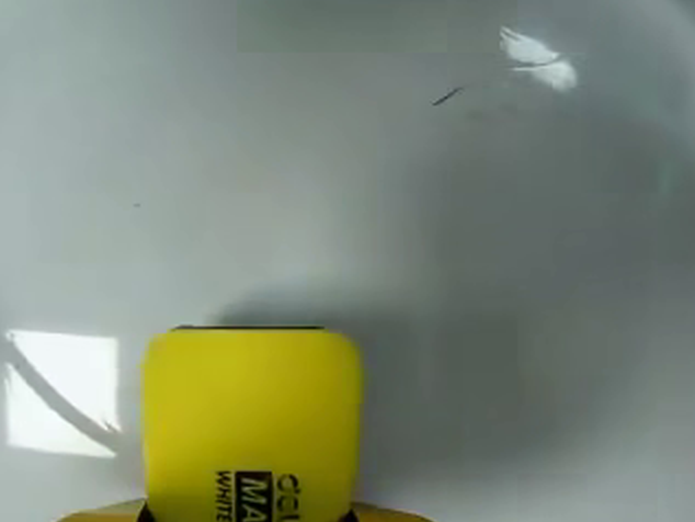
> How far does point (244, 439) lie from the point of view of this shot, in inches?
3.4 in, roughly.
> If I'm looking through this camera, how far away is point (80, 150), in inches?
5.5 in, roughly.
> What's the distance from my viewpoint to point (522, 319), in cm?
Roughly 16.4 cm from the viewpoint.
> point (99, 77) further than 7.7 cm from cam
yes
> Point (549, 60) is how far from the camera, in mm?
Its depth is about 184 mm.
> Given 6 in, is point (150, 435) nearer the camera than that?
yes
